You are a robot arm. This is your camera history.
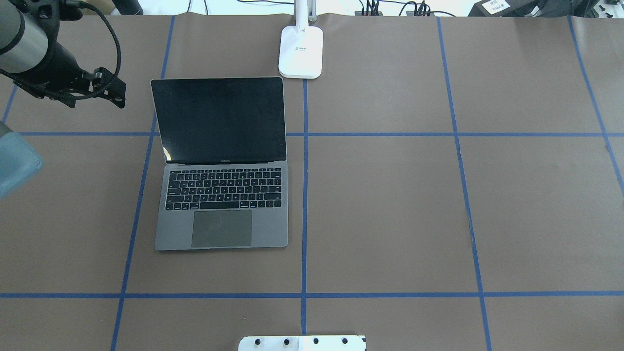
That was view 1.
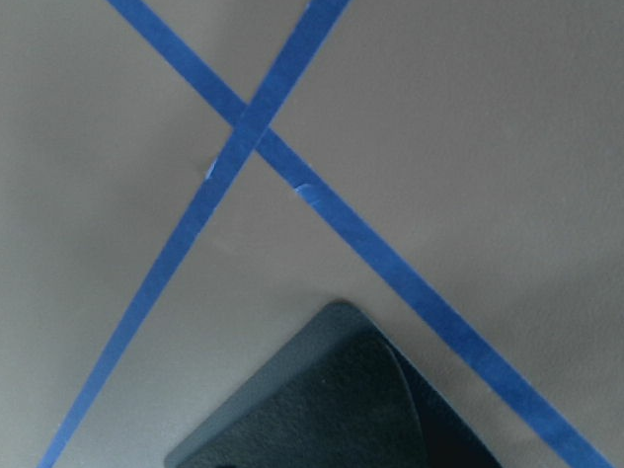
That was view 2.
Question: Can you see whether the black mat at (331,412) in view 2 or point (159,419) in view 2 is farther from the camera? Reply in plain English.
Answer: Of the black mat at (331,412) in view 2 and point (159,419) in view 2, the one sitting further away is point (159,419) in view 2.

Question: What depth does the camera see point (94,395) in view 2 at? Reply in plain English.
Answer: The range from the camera to point (94,395) in view 2 is 0.252 m.

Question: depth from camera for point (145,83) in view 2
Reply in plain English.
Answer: In camera coordinates, point (145,83) in view 2 has a depth of 0.169 m.

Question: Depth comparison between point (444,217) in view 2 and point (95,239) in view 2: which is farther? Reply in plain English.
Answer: Measured from the camera, the farther of point (444,217) in view 2 and point (95,239) in view 2 is point (95,239) in view 2.

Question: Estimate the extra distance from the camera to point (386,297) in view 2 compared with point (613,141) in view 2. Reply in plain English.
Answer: The depth of point (386,297) in view 2 exceeds that of point (613,141) in view 2 by 0.041 m.

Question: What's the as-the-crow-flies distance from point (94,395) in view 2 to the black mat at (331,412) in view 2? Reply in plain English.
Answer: Measured point to point, point (94,395) in view 2 and the black mat at (331,412) in view 2 are 0.155 m apart.

